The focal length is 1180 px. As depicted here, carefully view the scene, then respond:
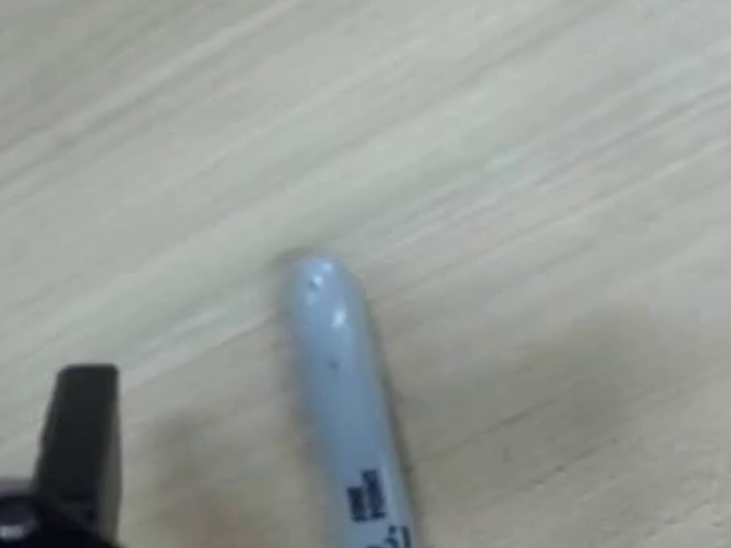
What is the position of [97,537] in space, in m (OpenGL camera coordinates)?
(-0.026, -0.026, -0.112)

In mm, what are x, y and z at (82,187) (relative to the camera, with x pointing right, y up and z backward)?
(-43, 13, -175)

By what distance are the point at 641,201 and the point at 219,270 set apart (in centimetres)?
6.5

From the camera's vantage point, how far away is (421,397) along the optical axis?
187 millimetres

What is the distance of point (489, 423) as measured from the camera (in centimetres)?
18.9

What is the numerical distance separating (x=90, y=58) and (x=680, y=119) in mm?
89

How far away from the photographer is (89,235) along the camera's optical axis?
17.7 cm

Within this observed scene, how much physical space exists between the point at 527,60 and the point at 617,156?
0.80 inches

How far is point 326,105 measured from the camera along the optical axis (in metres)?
0.178

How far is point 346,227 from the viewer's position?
182mm

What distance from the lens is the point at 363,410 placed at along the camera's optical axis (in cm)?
17.8

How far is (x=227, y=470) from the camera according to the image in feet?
0.607

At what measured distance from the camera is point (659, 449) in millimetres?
193

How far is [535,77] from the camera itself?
182mm

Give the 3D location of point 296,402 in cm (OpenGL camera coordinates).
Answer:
(-1.1, -2.0, -18.5)

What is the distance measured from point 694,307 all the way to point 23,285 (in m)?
0.104
